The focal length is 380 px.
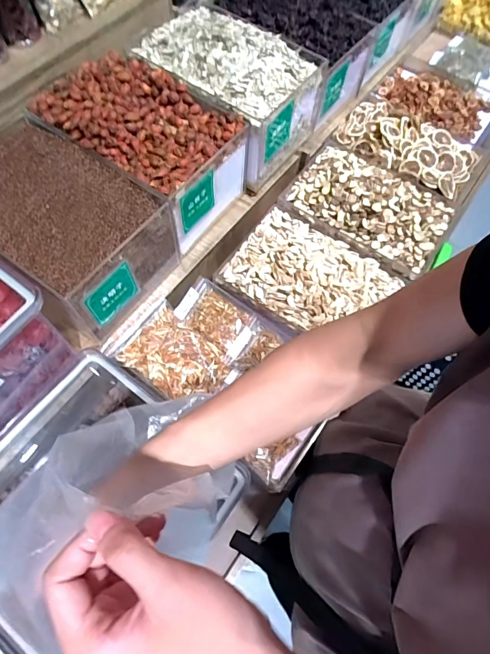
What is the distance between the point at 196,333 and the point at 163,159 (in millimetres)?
279

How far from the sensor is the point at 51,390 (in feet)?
1.828

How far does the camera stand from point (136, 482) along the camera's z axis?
0.323 m

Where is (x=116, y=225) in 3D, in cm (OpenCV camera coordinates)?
(-17.6, -14.0, 52.2)

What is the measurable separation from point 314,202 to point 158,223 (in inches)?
12.87

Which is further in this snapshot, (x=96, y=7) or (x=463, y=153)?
(x=463, y=153)

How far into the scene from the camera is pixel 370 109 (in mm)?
854

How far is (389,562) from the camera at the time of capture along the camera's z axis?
329 mm

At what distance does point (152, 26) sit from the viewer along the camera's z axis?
2.357 feet

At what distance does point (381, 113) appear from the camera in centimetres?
83.8

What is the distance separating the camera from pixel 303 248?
0.669 metres

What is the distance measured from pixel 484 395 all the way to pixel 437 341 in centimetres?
4.8

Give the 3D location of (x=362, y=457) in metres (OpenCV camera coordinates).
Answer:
(0.125, 0.139, 0.409)

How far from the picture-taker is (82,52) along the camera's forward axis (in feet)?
2.119

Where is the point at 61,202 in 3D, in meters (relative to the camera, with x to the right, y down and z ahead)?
(-0.244, -0.165, 0.505)

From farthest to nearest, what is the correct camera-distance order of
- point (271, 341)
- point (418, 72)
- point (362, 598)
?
point (418, 72)
point (271, 341)
point (362, 598)

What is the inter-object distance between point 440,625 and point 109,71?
793 mm

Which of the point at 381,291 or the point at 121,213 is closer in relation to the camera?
the point at 121,213

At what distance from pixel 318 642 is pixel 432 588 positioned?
0.211 m

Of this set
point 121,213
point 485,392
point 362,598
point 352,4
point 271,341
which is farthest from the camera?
point 352,4

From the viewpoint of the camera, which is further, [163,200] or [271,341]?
[271,341]

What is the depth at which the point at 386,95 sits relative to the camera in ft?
3.068

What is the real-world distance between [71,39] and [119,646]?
819mm
